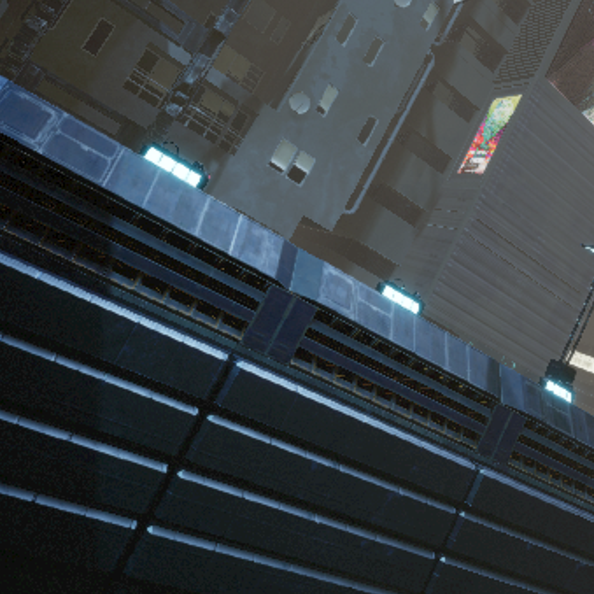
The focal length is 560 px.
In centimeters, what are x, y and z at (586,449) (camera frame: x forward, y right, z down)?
(1379, 707, 363)

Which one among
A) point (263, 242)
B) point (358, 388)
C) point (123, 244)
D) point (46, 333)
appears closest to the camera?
point (46, 333)

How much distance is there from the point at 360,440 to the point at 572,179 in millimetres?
21313

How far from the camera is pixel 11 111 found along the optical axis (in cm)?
820

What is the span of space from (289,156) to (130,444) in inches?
605

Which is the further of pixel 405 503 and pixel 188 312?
pixel 405 503

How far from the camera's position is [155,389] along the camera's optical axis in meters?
9.29

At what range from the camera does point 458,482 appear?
466 inches

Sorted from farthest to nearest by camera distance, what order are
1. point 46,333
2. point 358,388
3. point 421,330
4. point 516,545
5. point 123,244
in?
1. point 516,545
2. point 421,330
3. point 358,388
4. point 123,244
5. point 46,333

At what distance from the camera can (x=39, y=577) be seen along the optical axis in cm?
933

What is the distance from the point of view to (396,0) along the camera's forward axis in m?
22.2

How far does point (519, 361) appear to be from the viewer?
2692 centimetres

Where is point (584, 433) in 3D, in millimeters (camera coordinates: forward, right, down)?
(14054, 7186, 3323)

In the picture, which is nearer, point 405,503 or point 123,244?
point 123,244

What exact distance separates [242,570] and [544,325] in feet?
70.4

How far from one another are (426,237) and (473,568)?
635 inches

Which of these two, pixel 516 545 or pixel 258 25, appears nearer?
pixel 516 545

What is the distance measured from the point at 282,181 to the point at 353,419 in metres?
13.6

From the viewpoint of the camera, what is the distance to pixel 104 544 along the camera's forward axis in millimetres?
9359

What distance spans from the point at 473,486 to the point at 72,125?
10.3 m

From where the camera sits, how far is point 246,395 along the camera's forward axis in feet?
31.8

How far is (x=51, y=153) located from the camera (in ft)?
27.4

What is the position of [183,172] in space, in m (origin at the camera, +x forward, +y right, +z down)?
(10.48, -2.10, -2.37)
